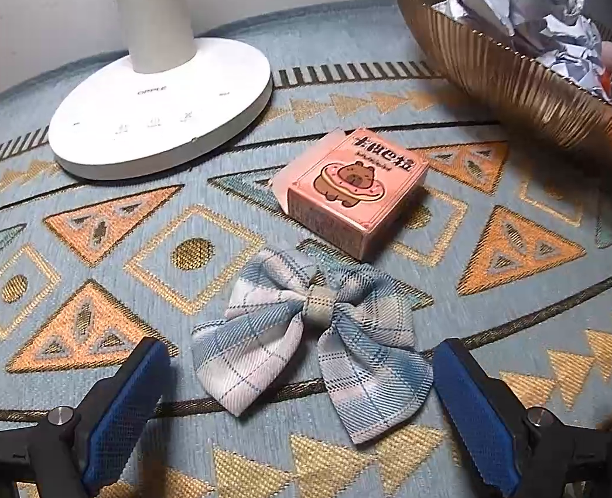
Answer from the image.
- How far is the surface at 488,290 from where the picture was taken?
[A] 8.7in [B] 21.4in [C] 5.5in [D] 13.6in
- [C]
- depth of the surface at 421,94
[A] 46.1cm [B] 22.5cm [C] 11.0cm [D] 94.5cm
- [B]
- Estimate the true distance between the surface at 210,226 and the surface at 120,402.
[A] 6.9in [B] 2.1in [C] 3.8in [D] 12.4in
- [C]
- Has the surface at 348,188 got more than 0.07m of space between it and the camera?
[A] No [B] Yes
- [B]
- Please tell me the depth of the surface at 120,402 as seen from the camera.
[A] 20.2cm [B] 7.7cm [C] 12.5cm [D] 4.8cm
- [B]
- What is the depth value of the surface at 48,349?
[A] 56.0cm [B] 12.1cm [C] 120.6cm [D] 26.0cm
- [B]
